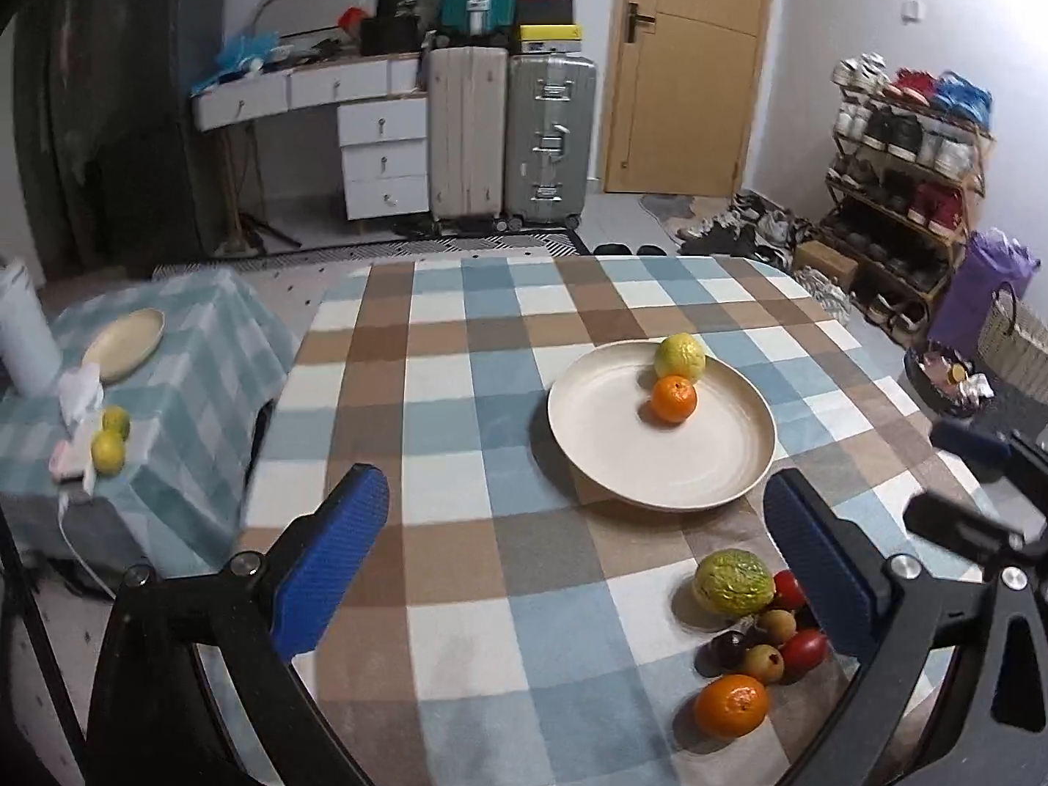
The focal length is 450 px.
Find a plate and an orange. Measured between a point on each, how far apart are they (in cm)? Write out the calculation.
Plate: at (706, 461), depth ≈ 35.7 cm
Orange: at (674, 395), depth ≈ 37.7 cm
Offset across the image ≈ 6.0 cm
Depth offset = 37.7 − 35.7 = 2.0 cm
Distance = √(offset across the image² + depth offset²) = √(6.0² + 2.0²) = 6.3 cm
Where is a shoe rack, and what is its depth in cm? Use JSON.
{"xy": [947, 246], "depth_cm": 115.2}
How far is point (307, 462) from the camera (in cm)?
31.5
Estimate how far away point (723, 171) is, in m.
2.508
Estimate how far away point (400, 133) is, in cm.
148.7
